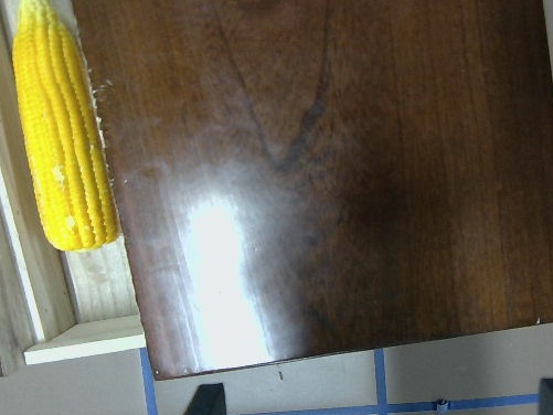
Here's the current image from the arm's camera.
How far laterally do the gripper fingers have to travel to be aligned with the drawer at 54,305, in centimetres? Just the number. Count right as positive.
-24.7
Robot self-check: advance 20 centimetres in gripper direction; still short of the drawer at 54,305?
yes
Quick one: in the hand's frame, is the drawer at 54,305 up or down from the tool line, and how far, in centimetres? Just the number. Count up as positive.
-5.1
